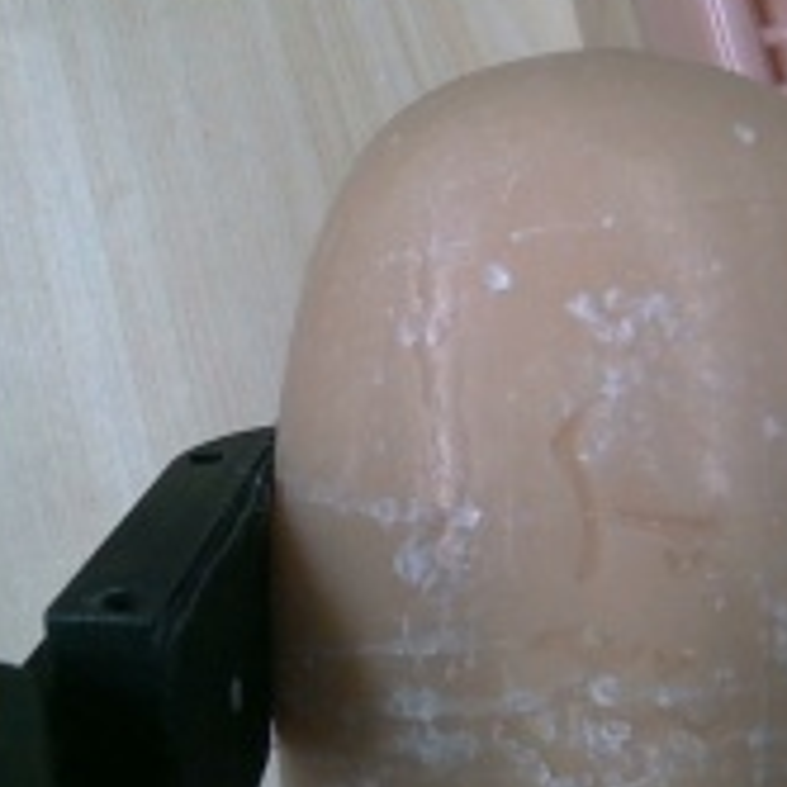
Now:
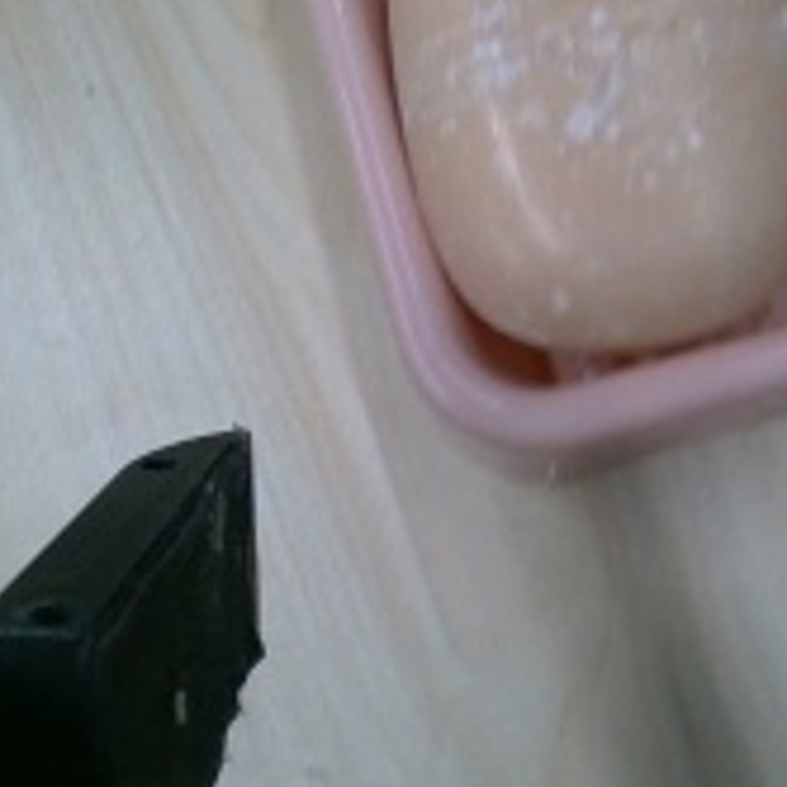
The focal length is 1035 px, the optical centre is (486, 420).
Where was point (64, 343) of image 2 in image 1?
[301, 168]
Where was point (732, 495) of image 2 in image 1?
out of view
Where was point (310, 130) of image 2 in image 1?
out of view
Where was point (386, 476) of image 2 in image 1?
hidden
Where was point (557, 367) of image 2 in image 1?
out of view
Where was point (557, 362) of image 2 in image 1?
out of view
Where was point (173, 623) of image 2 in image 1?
on the gripper
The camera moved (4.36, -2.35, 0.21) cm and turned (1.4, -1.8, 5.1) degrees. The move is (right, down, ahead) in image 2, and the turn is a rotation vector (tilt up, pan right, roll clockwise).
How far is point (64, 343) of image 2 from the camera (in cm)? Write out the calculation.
Same point in image 1: (301, 168)
Lens distortion: small
Corrected for the turn = (301, 168) rotated by (-1.4, 1.8, -5.1) degrees = (315, 212)
Shift in x = 315 - 64 = 251 px
Pixels from centre = 315 - 486 = -171 px
Depth = (focal length * move right - pixels from centre * move ahead) / shift = (1035 * 4.36 - (-171) * 0.21) / 251 = (4512.6 - (-35.91)) / 251 = 4548.51 / 251 = 18.1 cm
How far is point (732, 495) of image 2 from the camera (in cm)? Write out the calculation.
Same point in image 1: out of view, so can't triangulate
Depth: about 16.7 cm
